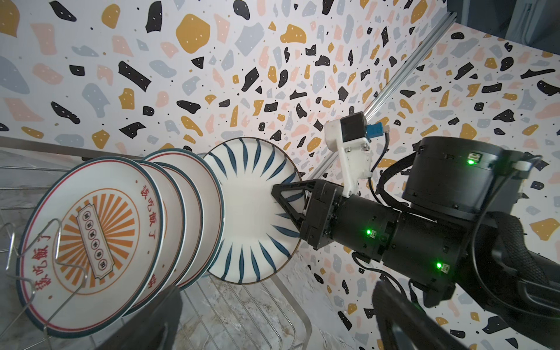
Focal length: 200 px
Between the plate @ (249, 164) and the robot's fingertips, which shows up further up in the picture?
In the picture, the plate @ (249, 164) appears further up.
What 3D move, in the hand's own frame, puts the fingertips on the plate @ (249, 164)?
Measured from the fingertips in the end effector's frame, the plate @ (249, 164) lies 38 millimeters left, 24 millimeters down and 225 millimeters forward.
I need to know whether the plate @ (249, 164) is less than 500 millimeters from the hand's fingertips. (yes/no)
Yes.
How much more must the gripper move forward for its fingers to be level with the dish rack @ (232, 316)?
Estimated 171 millimeters.
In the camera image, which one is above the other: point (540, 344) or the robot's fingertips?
In the camera image, the robot's fingertips are above point (540, 344).
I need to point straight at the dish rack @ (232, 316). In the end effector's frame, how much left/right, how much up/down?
To center the dish rack @ (232, 316) on the tool axis, the gripper moves 83 millimeters left and 294 millimeters down.
